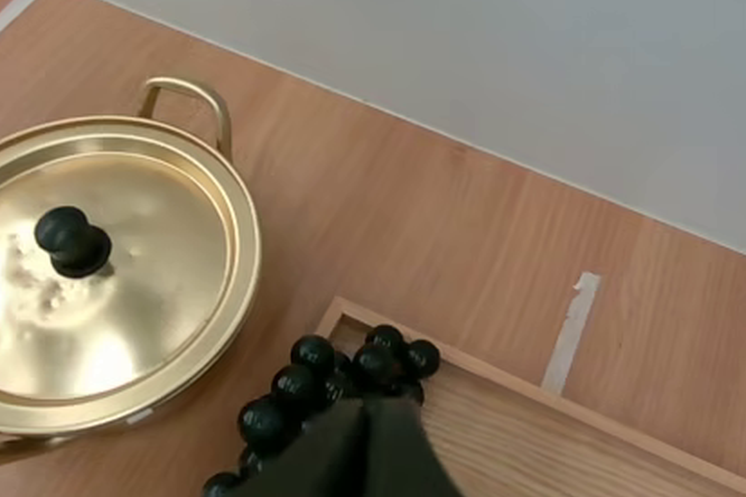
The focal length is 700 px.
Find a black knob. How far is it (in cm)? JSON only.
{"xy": [78, 246], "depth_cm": 31.3}
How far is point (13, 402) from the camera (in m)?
0.297
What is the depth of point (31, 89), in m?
0.469
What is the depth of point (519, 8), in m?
0.372
